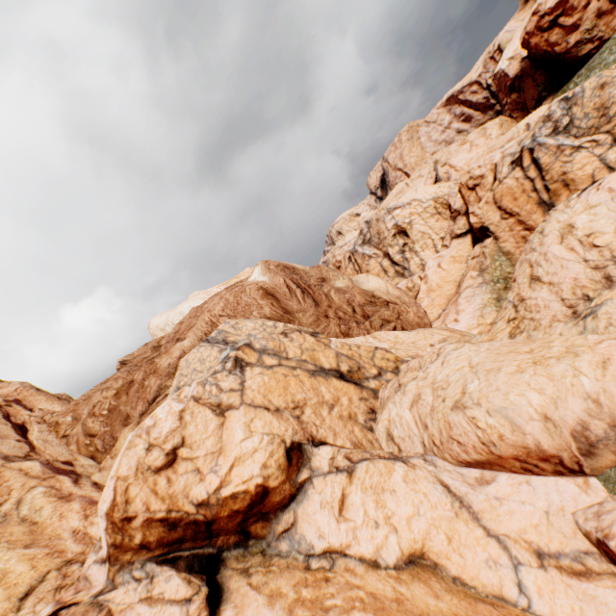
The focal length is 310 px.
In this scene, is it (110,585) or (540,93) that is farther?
(540,93)

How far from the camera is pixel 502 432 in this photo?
5.86m

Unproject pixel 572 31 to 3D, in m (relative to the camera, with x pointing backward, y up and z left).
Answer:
(-44.59, 40.06, -38.25)

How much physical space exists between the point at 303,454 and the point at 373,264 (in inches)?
1510

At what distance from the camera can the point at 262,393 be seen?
9.12 m

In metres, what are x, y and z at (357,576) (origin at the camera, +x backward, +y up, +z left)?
(-5.89, -5.12, -0.95)

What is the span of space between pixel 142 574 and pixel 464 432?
24.8 ft

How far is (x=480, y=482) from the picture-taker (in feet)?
20.9

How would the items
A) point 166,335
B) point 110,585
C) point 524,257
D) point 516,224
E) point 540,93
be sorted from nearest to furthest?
point 110,585 → point 524,257 → point 166,335 → point 516,224 → point 540,93

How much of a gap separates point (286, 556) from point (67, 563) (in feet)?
19.5

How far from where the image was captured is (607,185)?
24.6 ft

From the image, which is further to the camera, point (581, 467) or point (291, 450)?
point (291, 450)

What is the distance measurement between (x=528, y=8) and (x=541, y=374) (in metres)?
89.3

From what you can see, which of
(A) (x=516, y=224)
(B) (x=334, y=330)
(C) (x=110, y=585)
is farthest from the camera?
(A) (x=516, y=224)

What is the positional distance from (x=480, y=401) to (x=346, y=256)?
45.6 m

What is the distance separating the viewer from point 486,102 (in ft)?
228

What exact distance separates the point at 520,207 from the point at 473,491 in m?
21.9

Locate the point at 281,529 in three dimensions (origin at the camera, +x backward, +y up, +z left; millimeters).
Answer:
(-7340, -5287, 631)

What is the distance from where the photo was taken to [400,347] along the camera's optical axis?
1677cm

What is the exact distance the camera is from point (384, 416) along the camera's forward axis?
30.4 ft

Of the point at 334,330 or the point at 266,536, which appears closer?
the point at 266,536

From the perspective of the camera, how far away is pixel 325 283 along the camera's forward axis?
21.3m

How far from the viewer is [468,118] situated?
246ft
